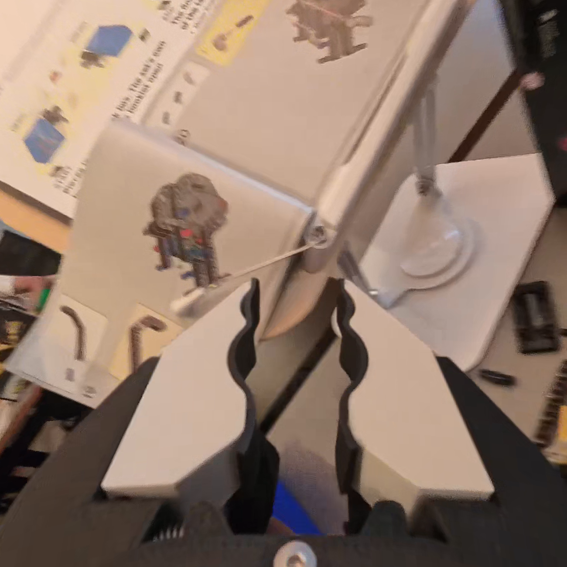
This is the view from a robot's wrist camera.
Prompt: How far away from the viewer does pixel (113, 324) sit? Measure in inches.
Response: Depth: 7.9 inches.

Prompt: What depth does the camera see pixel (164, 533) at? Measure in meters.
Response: About 0.058 meters.

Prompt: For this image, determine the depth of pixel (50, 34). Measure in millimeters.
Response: Roughly 253 millimeters.

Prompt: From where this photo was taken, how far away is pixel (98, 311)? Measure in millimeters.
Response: It's 203 millimeters away.

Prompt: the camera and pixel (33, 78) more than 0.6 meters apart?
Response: no

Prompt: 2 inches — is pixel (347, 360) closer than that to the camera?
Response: no

